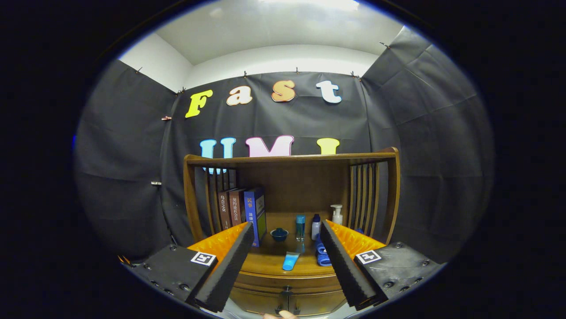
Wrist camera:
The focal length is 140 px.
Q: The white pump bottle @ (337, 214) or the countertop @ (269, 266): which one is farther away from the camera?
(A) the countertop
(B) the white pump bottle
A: B
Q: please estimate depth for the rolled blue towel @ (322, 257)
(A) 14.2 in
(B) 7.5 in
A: A
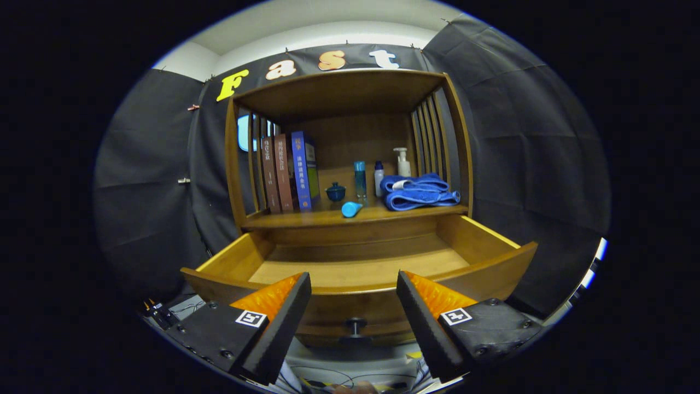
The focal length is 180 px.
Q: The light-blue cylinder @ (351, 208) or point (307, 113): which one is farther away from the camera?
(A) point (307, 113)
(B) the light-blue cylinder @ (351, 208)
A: A
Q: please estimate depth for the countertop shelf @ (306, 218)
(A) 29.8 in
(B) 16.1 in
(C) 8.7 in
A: B
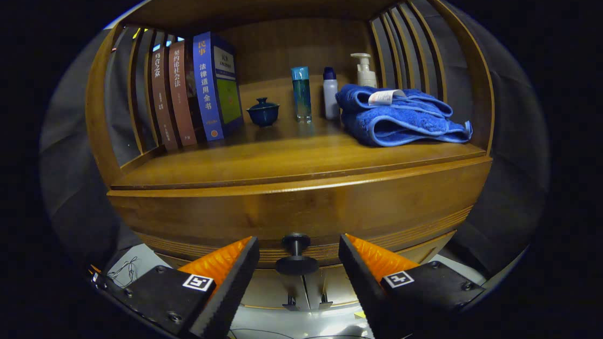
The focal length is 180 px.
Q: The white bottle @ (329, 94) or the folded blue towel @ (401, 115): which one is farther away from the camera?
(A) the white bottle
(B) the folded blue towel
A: A
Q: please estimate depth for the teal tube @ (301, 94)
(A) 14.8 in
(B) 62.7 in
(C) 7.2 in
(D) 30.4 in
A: A
